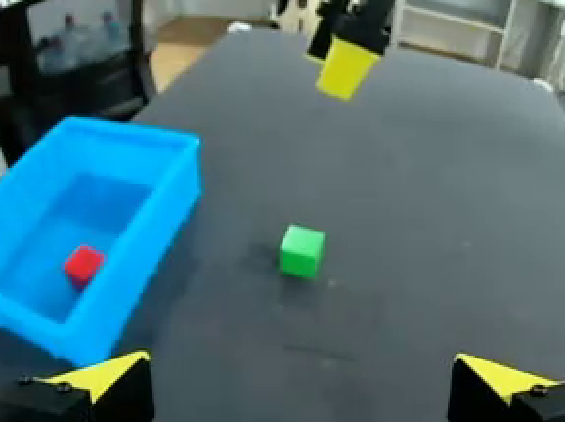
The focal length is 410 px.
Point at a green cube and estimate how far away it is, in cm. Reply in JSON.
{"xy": [304, 243], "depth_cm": 34.4}
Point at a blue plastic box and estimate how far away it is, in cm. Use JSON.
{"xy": [112, 188], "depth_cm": 41.6}
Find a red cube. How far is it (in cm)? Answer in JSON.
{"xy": [81, 266], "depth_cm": 30.3}
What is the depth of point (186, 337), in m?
0.30
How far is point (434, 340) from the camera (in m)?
0.31
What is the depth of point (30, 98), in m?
0.99
